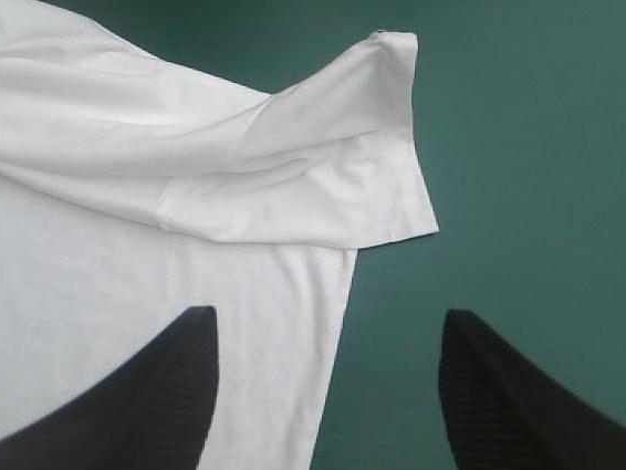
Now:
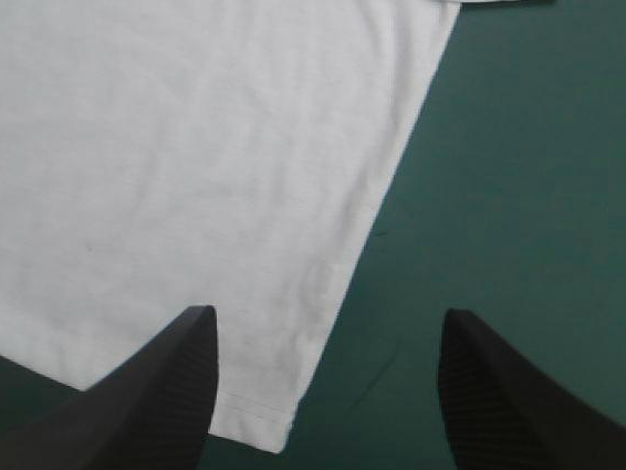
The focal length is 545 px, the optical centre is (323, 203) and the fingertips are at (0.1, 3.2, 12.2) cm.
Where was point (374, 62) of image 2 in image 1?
[295, 305]
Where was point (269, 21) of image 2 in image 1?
[205, 284]
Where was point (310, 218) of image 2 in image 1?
[259, 451]
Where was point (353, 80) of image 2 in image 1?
[280, 324]
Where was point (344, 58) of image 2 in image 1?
[270, 305]
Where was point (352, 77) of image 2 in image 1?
[279, 322]
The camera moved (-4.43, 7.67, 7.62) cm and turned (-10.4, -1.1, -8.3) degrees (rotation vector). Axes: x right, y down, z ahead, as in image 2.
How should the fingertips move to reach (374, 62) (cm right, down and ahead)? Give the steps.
Same point in image 1: (295, 305)
Lens distortion: small
Corrected for the turn = (295, 305) rotated by (10.4, 1.1, 8.3) degrees = (299, 201)
Parallax in y = 201 − 62 = 139 px
Pixels from centre = 201 − 203 = -2 px
Depth = (focal length × move down − pixels from centre × move ahead) ÷ parallax = (545 × 7.67 − (-2) × 7.62) ÷ 139 = (4180.15 − (-15.24)) ÷ 139 = 4195.39 ÷ 139 = 30.2 cm
Right of the camera = (x − centre x) × depth ÷ focal length = (374 − 323) × 30.2 ÷ 545 = 2.8 cm
Down from the camera = (y − centre y) × depth ÷ focal length = (62 − 203) × 30.2 ÷ 545 = -7.8 cm
Offset = (right, down, depth) − fingertips = (2.8, -7.8, 30.2) − (0.1, 3.2, 12.2) = (2.7, -11.0, 18.0) cm
Would the fingertips close on that exact spot? no
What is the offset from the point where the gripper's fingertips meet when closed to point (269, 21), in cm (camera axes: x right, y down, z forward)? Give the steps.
Same point in image 1: (205, 284)
Lens distortion: small
Corrected for the turn = (205, 284) rotated by (10.4, 1.1, 8.3) degrees = (214, 168)
Parallax in y = 168 − 21 = 147 px
Pixels from centre = 168 − 203 = -35 px
Depth = (focal length × move down − pixels from centre × move ahead) ÷ parallax = (545 × 7.67 − (-35) × 7.62) ÷ 147 = (4180.15 − (-266.7)) ÷ 147 = 4446.85 ÷ 147 = 30.3 cm
Right of the camera = (x − centre x) × depth ÷ focal length = (269 − 323) × 30.3 ÷ 545 = -3.0 cm
Down from the camera = (y − centre y) × depth ÷ focal length = (21 − 203) × 30.3 ÷ 545 = -10.1 cm
Offset = (right, down, depth) − fingertips = (-3.0, -10.1, 30.3) − (0.1, 3.2, 12.2) = (-3.1, -13.3, 18.1) cm
Would the fingertips close on that exact spot? no
